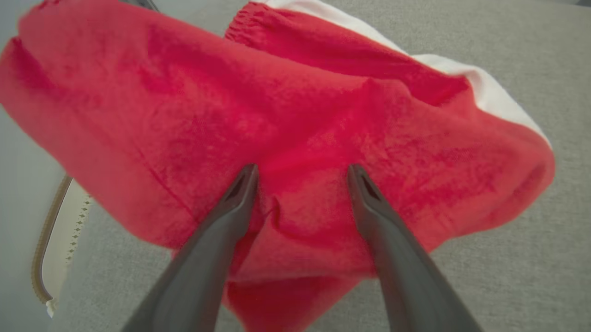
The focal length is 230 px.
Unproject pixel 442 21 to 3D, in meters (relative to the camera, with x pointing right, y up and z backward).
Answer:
(0.108, 0.101, -0.161)

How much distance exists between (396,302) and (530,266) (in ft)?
0.300

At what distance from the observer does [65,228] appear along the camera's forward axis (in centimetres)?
39.9

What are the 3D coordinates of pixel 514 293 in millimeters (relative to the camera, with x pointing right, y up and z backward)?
(100, -62, -96)

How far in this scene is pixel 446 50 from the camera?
0.485 ft

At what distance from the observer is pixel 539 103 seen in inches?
4.94

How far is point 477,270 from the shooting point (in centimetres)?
10.1

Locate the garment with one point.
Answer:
(295,115)

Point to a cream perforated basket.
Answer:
(55,240)

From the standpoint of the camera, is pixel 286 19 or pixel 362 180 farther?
pixel 286 19

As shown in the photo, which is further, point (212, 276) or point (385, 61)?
point (385, 61)

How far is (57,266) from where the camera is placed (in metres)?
0.384

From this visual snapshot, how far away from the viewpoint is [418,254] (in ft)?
0.206

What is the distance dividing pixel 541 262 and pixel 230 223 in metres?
0.142

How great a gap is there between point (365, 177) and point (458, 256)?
6.4 cm

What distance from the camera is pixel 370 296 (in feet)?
0.337

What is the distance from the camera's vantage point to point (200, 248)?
2.59 inches

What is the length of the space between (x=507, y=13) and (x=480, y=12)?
21 mm

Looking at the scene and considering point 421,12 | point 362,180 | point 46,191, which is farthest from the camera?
point 46,191
